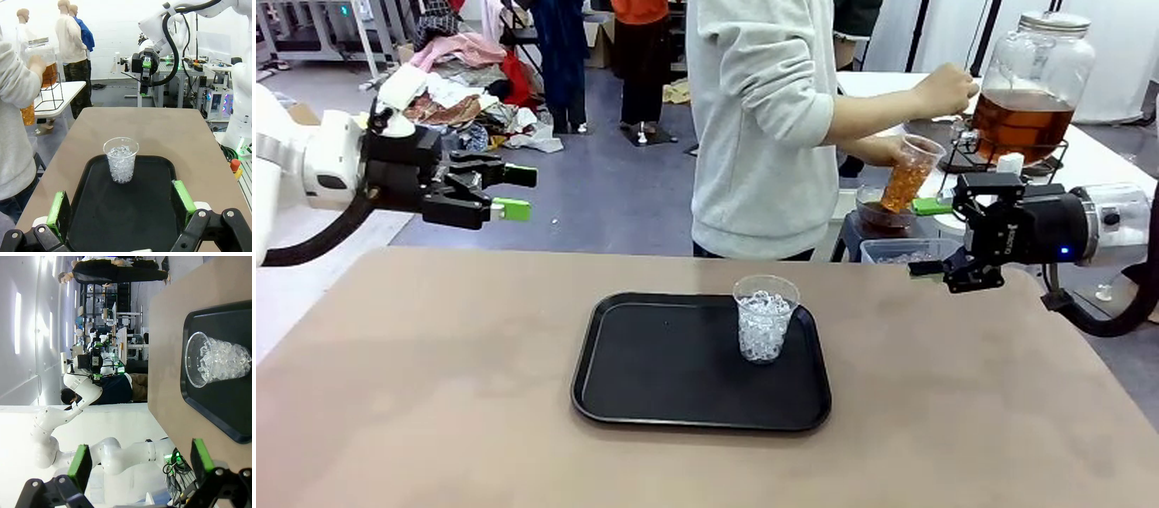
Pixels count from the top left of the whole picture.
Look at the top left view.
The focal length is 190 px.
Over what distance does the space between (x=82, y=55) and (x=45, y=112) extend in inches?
59.38

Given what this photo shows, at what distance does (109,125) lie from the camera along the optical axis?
79.9 centimetres

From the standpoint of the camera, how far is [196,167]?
0.562 meters

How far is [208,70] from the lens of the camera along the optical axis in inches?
99.49

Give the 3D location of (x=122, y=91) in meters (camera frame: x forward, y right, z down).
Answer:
(3.752, -0.077, -0.701)

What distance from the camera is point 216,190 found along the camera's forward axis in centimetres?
47.5

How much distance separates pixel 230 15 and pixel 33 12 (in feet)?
14.941

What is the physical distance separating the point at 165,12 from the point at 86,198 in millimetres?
674

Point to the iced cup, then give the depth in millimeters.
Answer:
[120, 160], 455 millimeters

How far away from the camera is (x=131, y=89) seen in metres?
3.865

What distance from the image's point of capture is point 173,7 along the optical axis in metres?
0.593

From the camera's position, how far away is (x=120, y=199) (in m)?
0.458

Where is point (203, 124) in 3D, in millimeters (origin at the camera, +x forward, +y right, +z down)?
(805, 351, -9)

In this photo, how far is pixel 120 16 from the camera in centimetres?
374.9

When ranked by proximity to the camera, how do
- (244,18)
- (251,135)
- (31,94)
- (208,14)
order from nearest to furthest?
(31,94) → (208,14) → (251,135) → (244,18)

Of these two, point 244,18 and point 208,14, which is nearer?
point 208,14

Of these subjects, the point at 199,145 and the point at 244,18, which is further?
the point at 244,18

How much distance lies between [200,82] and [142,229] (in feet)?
7.823
